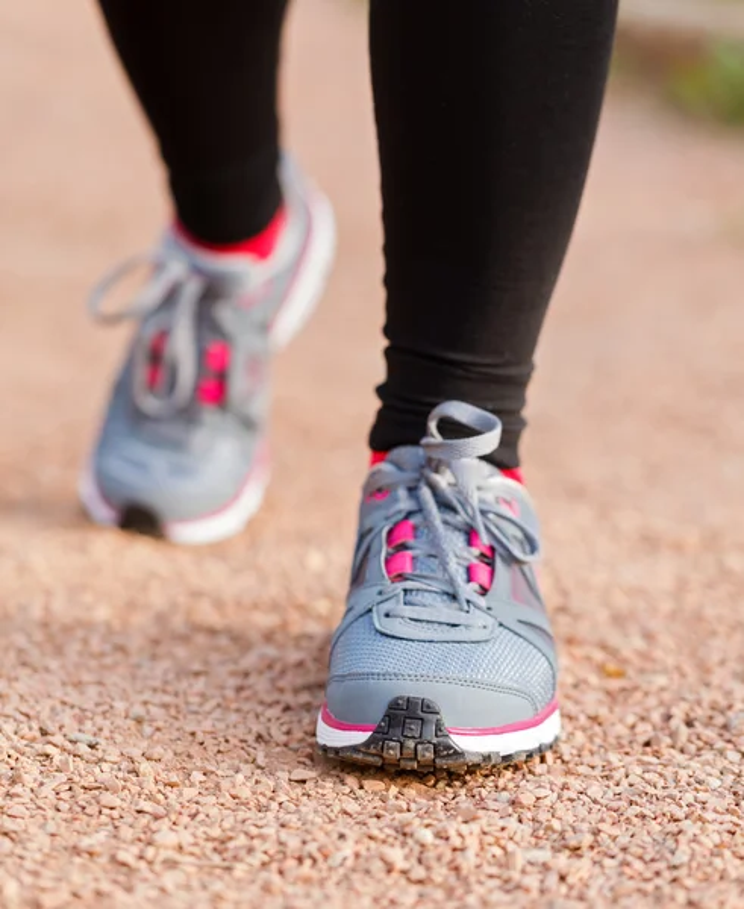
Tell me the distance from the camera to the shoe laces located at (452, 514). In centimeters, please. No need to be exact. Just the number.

85

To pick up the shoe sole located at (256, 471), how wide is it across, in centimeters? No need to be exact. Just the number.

10

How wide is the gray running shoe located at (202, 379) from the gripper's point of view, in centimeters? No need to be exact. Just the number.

11

